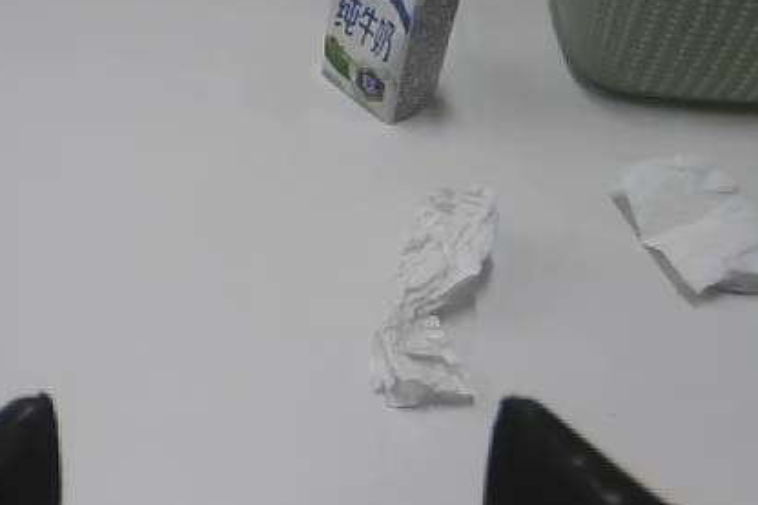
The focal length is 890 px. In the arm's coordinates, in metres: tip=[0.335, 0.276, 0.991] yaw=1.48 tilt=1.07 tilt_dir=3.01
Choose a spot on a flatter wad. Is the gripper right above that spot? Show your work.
Flatter wad: at (702, 226)
Going straight down, the gripper lands: below the image
Gap right in the image ≈ 0.242 m
Gap up in the image ≈ 0.250 m
Image right, in the arm's axes = (cos(yaw), sin(yaw)) = (cos(1.48), sin(1.48)) = (0.091, 0.996)
Image up, in the arm's axes = (-sin(yaw), cos(yaw)) = (-0.996, 0.091)
Move = gap right × image right + gap up × image up = 0.242 × (0.091, 0.996) + 0.250 × (-0.996, 0.091) = (-0.227, 0.264) m
New position = tip + move = (0.335, 0.276) + (-0.227, 0.264) = (0.108, 0.540) m
Distance to move = √((-0.227)² + 0.264²) = 0.348 m
Lined up (within 0.02 m)? 0.348 ≥ 0.02, so no
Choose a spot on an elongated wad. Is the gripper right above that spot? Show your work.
Elongated wad: at (434, 294)
Going straight down, the gripper lands: below the image
Gap right in the image ≈ 0.096 m
Gap up in the image ≈ 0.198 m
Image right, in the arm's axes = (cos(yaw), sin(yaw)) = (cos(1.48), sin(1.48)) = (0.091, 0.996)
Image up, in the arm's axes = (-sin(yaw), cos(yaw)) = (-0.996, 0.091)
Move = gap right × image right + gap up × image up = 0.096 × (0.091, 0.996) + 0.198 × (-0.996, 0.091) = (-0.188, 0.114) m
New position = tip + move = (0.335, 0.276) + (-0.188, 0.114) = (0.147, 0.390) m
Distance to move = √((-0.188)² + 0.114²) = 0.220 m
Lined up (within 0.02 m)? 0.220 ≥ 0.02, so no
